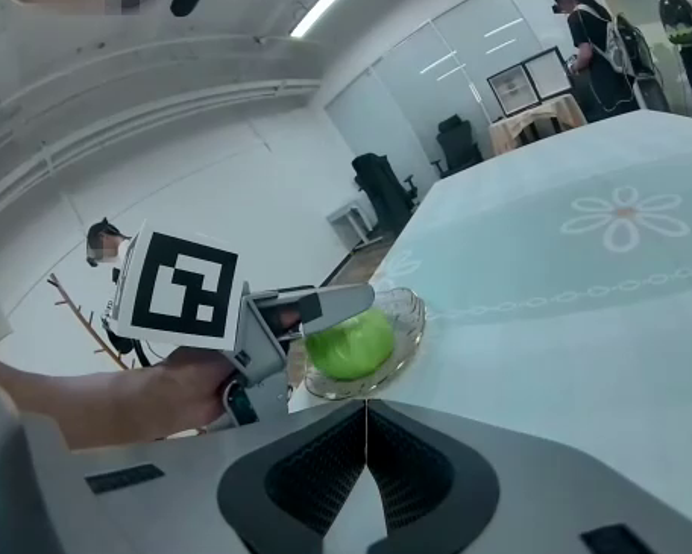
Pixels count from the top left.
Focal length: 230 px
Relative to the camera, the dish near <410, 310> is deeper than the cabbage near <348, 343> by 0.04 metres.
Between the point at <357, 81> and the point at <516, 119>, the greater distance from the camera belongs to the point at <357, 81>.
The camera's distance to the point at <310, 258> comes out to 3.07 metres.
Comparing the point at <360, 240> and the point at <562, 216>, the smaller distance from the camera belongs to the point at <562, 216>.
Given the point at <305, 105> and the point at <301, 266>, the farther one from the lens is the point at <305, 105>.
